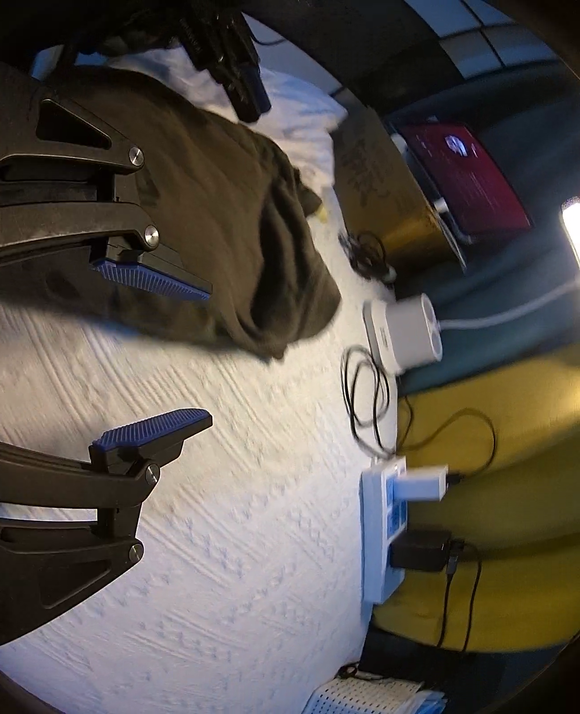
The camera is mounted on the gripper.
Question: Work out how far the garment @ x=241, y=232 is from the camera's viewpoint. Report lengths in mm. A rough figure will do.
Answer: 191 millimeters

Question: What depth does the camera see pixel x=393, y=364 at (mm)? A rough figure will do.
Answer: 354 millimeters

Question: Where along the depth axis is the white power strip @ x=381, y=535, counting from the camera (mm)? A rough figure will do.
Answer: 236 millimeters

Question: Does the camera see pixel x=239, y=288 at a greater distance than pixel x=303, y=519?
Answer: no

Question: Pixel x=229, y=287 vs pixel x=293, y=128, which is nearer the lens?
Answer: pixel x=229, y=287

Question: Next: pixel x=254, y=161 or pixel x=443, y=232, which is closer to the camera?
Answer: pixel x=254, y=161

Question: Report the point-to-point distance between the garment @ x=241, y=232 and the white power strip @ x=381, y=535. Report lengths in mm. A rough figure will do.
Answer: 324 millimeters

